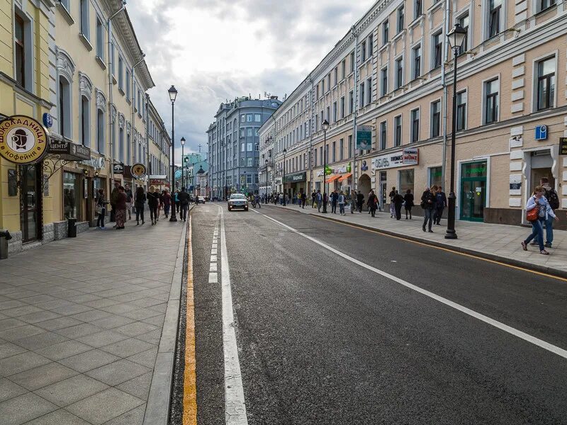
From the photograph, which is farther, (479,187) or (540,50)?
(479,187)

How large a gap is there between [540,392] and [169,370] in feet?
9.69

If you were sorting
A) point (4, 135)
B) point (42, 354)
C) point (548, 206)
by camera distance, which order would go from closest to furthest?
1. point (42, 354)
2. point (4, 135)
3. point (548, 206)

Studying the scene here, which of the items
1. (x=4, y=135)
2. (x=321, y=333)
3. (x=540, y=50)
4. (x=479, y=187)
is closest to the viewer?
(x=321, y=333)

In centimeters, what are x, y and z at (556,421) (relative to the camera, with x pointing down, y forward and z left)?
(140, 275, -182)

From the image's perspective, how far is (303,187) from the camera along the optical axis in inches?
2111

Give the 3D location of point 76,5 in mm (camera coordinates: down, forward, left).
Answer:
(-7844, 15641, 7816)

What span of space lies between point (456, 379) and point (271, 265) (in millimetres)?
5637

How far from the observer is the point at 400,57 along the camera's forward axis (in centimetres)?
2750

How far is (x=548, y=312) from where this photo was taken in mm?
5388

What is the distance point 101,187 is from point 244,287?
1590 centimetres

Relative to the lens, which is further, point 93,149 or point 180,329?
point 93,149

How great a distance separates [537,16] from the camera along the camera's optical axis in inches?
640

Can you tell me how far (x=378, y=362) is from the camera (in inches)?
148

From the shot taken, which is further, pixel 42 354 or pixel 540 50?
pixel 540 50

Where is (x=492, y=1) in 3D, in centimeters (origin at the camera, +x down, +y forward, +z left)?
(-969, 1897, -963)

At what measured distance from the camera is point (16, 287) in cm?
639

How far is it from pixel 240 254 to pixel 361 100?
2747cm

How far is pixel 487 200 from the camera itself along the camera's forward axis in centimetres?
1909

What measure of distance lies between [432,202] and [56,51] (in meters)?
14.2

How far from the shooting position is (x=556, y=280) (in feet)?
24.6

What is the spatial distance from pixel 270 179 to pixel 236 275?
227 ft

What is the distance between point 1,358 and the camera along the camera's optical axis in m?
3.70
